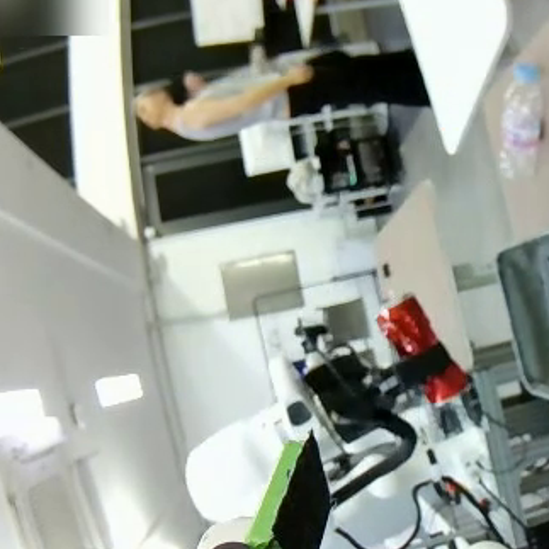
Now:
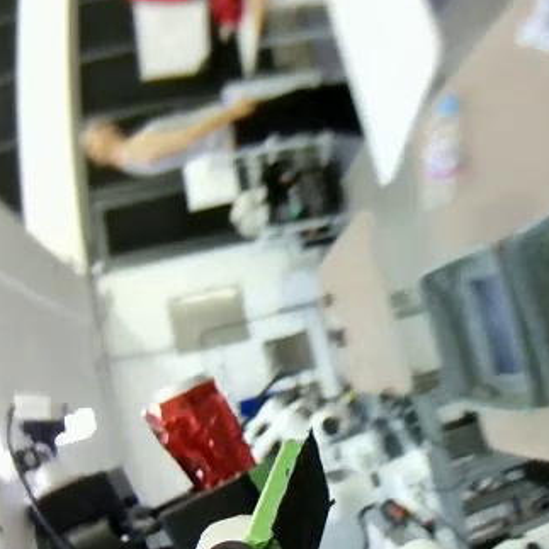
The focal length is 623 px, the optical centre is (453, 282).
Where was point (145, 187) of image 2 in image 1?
[199, 153]
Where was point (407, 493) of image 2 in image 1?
[463, 472]
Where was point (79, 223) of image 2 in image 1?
[131, 188]
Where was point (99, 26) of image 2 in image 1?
out of view
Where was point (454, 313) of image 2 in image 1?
[530, 292]
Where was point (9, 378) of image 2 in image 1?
[57, 344]
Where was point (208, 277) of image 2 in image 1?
[262, 244]
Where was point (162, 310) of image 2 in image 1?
[215, 275]
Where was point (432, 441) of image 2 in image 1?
[491, 419]
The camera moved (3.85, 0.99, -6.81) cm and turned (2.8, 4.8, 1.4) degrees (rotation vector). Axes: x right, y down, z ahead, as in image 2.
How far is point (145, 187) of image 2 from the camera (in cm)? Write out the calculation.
Match in image 1: (199, 153)
Lens distortion: too large to triangulate
Estimated depth ≈ 556.0 cm
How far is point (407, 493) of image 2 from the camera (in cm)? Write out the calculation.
Match in image 1: (463, 472)
Lens distortion: too large to triangulate
Estimated depth ≈ 199.7 cm
